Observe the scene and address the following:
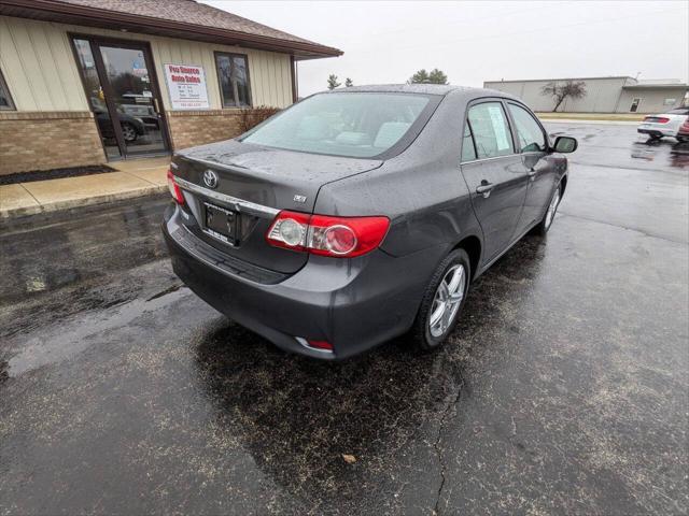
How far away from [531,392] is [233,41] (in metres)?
10.4

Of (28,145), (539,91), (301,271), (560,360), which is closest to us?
(301,271)

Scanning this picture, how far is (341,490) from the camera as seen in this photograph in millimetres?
1633

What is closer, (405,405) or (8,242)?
(405,405)

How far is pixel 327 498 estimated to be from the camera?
1.60 meters

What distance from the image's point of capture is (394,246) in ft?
5.86

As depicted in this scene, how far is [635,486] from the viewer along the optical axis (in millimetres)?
1665

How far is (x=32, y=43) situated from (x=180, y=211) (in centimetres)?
781

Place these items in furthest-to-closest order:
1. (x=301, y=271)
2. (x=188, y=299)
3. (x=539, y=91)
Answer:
(x=539, y=91) → (x=188, y=299) → (x=301, y=271)

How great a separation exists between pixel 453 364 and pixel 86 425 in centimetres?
209

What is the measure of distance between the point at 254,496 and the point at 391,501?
58 cm

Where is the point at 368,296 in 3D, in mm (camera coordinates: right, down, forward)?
(113, 178, 1734)

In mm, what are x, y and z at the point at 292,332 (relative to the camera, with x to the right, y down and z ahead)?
(-248, 356, 1772)

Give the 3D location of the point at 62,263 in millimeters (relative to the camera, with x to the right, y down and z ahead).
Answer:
(-2855, 60, 3781)

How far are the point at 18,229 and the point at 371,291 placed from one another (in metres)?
5.38

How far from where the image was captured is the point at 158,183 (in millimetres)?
6836

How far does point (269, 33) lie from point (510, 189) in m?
10.7

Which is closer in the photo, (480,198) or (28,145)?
(480,198)

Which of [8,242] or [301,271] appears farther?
[8,242]

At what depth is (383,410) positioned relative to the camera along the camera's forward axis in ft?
6.75

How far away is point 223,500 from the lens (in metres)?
1.57

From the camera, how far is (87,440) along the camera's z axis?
5.97 feet

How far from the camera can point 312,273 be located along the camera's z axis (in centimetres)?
168
